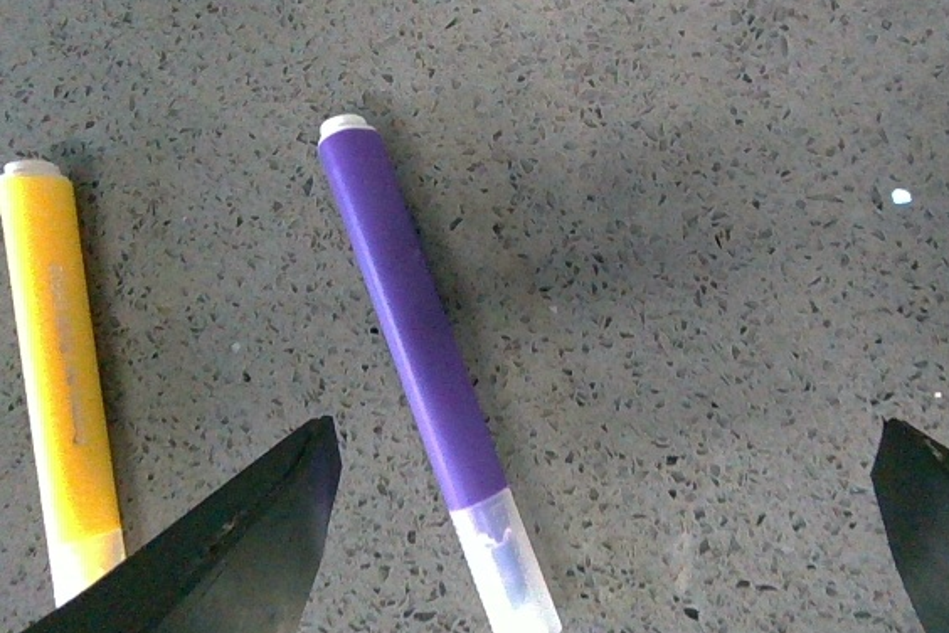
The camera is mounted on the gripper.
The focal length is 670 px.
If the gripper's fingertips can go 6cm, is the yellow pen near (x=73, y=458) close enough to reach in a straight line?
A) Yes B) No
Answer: B
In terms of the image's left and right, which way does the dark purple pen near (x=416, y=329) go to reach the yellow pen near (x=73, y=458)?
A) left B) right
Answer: A
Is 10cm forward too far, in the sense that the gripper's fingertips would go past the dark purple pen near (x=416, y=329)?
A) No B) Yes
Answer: B
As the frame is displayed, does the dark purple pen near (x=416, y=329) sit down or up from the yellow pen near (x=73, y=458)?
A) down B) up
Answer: B
